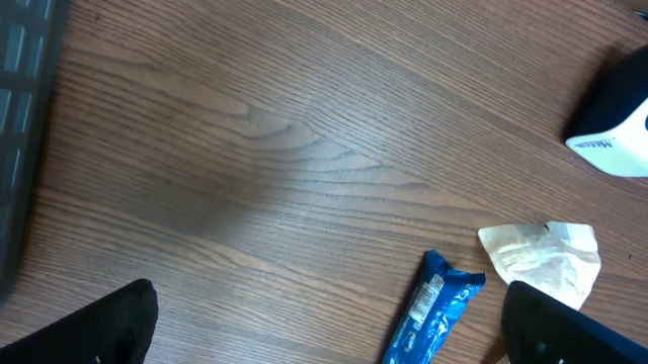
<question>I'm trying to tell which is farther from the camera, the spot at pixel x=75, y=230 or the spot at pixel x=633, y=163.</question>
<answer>spot at pixel x=633, y=163</answer>
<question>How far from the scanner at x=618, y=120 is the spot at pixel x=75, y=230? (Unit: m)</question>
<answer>0.485</answer>
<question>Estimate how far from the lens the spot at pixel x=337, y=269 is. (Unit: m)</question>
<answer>0.320</answer>
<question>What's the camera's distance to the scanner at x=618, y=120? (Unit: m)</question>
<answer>0.299</answer>
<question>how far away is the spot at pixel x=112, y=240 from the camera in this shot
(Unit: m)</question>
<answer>0.274</answer>
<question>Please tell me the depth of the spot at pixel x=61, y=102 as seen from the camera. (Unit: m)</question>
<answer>0.252</answer>
